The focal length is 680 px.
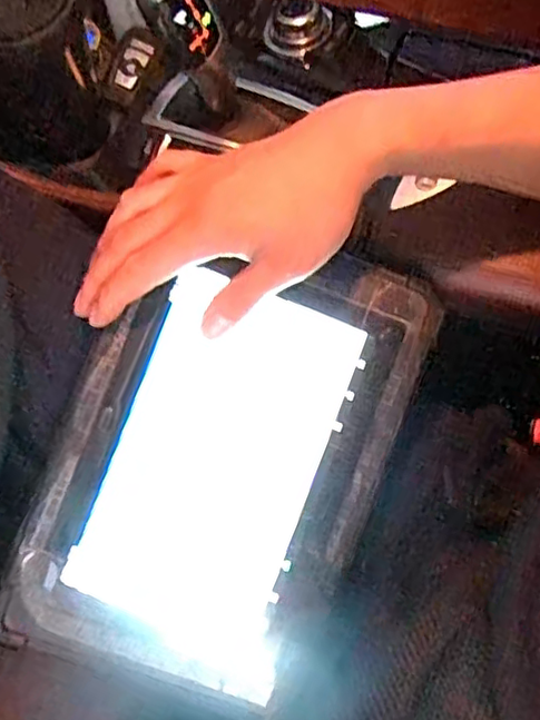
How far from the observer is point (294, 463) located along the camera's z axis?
444 mm

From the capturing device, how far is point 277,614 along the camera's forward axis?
1.398 ft

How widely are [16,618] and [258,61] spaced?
47.7 centimetres

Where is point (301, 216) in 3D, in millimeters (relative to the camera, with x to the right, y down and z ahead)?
(18, -81, 390)

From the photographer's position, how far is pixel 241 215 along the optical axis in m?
0.388

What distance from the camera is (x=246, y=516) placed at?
43.9 cm

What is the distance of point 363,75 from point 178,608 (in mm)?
461

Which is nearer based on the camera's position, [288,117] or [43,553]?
[43,553]

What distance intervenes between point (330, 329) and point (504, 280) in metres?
0.136

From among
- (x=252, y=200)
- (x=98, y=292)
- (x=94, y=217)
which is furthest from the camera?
(x=94, y=217)

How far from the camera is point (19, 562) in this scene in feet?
1.368

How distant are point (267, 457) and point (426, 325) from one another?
136 mm

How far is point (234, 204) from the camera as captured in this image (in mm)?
387

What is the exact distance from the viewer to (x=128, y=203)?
1.415 feet

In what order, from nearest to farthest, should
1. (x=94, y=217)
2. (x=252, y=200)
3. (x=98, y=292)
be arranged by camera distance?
(x=252, y=200) < (x=98, y=292) < (x=94, y=217)

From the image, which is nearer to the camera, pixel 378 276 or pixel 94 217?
pixel 378 276

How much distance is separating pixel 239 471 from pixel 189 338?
0.093 m

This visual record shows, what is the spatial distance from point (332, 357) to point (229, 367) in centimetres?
6.9

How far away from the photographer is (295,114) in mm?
581

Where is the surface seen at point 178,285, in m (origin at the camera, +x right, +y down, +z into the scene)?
(-0.059, -0.048, 0.442)

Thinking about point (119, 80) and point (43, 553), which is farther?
point (119, 80)

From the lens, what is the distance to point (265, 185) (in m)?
0.386

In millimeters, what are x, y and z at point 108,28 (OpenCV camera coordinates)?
(-145, -296, 636)
